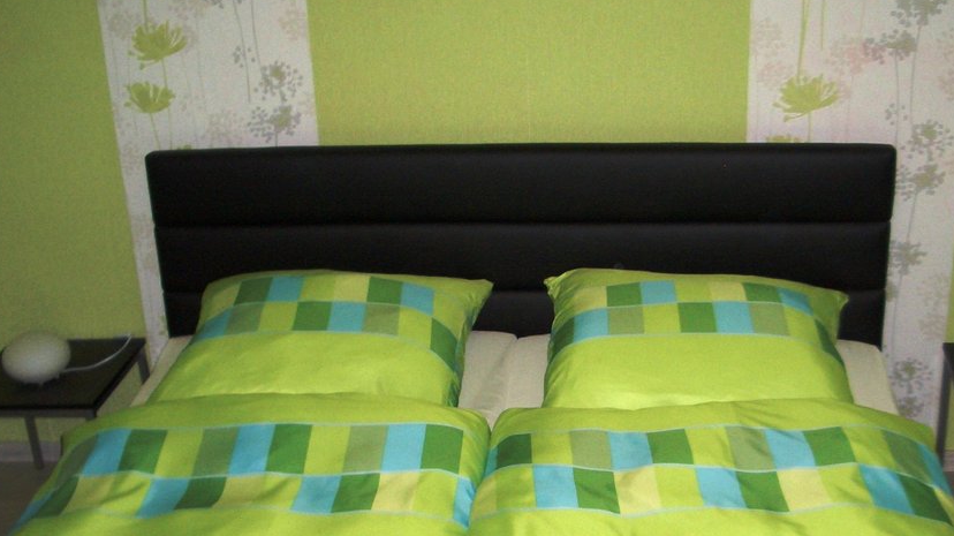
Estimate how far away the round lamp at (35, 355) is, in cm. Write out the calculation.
Opposite edges: (0, 358), (70, 358)
Real size ≈ 17.7 cm
Size in the image = 70 - 0 = 70 px
Focal length ≈ 1400 px
Distance = focal length · real size / size in the image = 1400 · 17.7 / 70 = 354.0 cm
